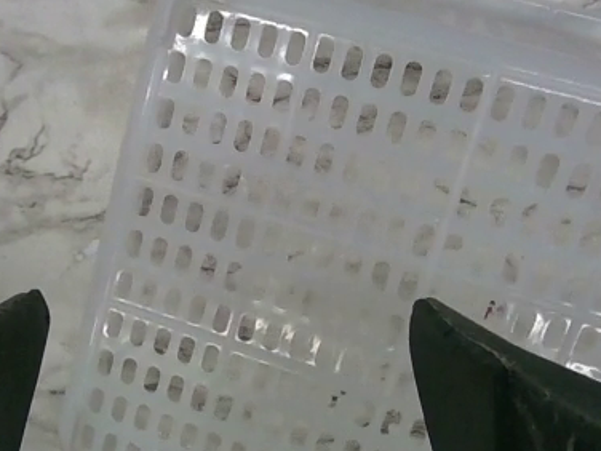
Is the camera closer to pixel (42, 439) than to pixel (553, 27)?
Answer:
No
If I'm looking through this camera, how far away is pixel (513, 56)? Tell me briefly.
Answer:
It's about 19.9 cm away.
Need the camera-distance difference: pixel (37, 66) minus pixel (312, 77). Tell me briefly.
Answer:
Just about 12.0 cm.
